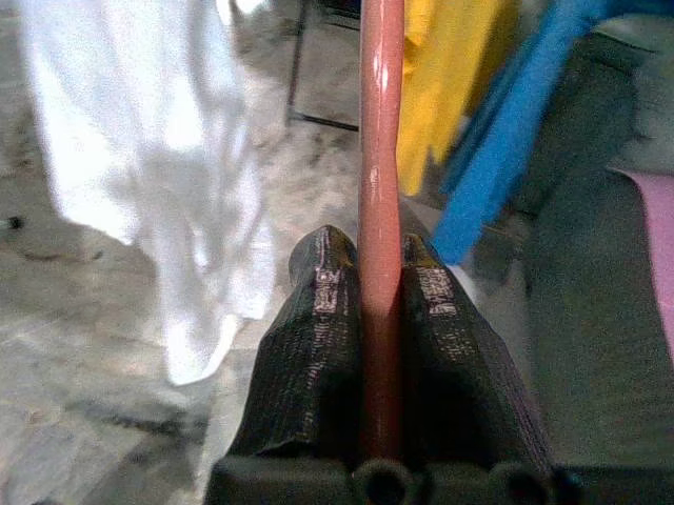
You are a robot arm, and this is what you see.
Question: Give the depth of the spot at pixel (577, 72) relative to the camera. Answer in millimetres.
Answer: ~928 millimeters.

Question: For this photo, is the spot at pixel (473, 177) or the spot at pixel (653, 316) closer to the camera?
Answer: The spot at pixel (653, 316).

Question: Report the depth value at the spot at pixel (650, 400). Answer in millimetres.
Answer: ~540 millimeters.

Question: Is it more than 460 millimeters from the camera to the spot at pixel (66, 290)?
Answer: Yes.

